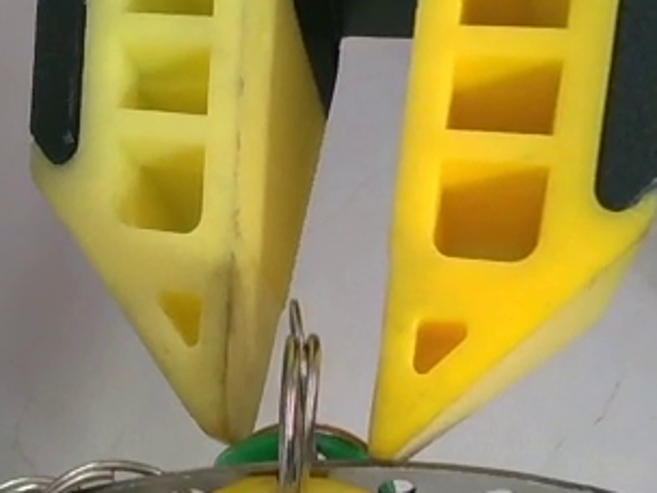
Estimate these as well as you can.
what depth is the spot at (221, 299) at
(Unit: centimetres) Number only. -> 9.3
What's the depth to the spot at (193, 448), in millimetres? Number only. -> 319
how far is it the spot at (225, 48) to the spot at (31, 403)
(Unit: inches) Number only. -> 11.1
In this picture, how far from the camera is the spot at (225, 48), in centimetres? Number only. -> 9.2
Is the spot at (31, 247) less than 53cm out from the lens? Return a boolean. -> true
